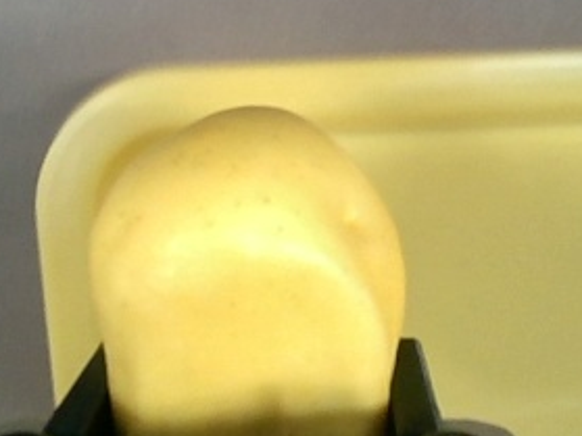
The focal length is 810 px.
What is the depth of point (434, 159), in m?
0.241
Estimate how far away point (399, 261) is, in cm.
14.6
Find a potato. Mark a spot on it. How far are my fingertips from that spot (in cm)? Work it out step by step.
Where the fingertips would meet: at (260, 416), depth ≈ 16.4 cm
Potato: at (240, 332), depth ≈ 12.8 cm
Ahead = object depth − fingertip depth = 12.8 − 16.4 = -3.6 cm
Right of the fingertips ≈ -0.1 cm
Down from the fingertips ≈ -2.7 cm
Total distance = √(ahead² + right² + down²) = √((-3.6)² + (-0.1)² + (-2.7)²) = 4.5 cm
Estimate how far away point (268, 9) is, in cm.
23.2
